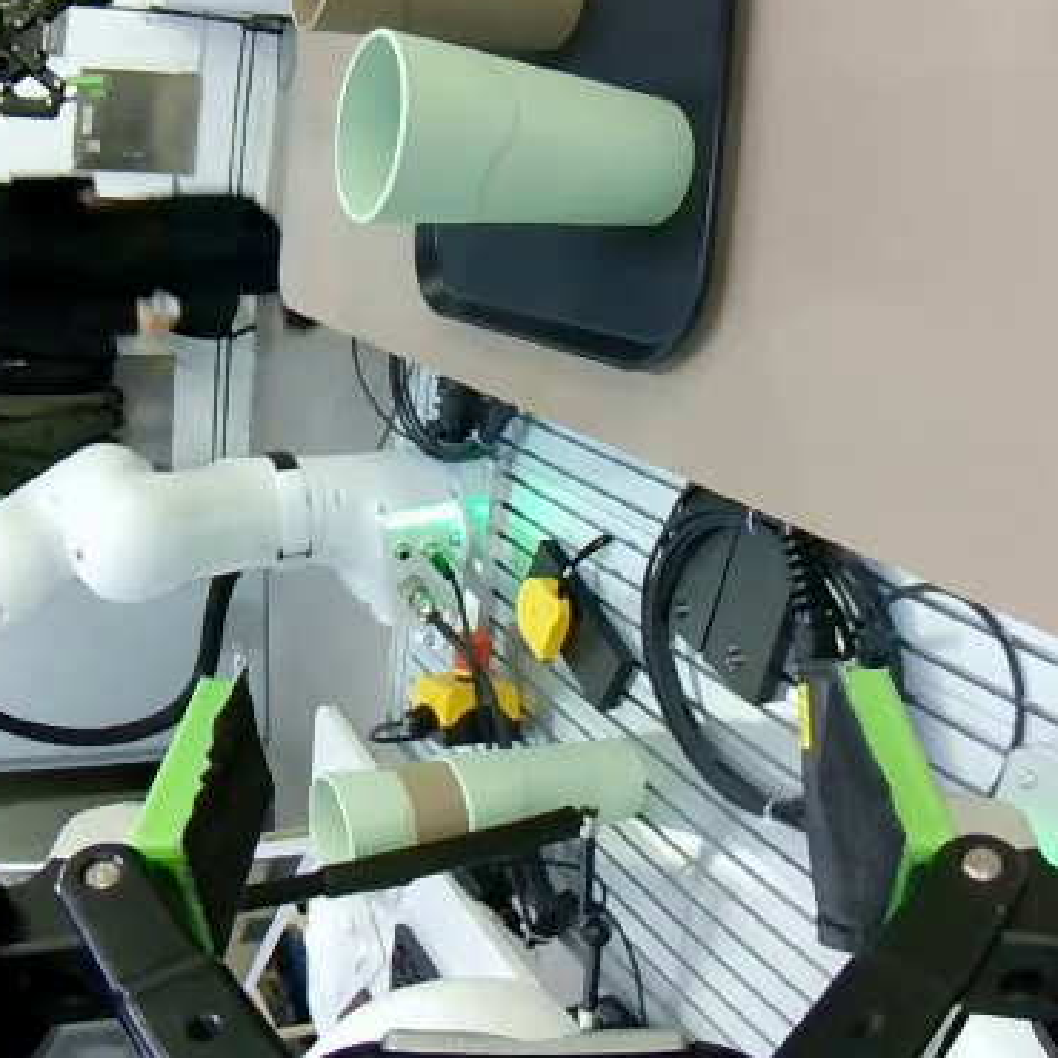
If the mint cup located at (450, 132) were picked up and set down at the tray located at (610, 295), it would have traveled across the image to the right.
Considering only the image's vertical axis, the way the mint cup lies from the tray located at (610, 295) is up.
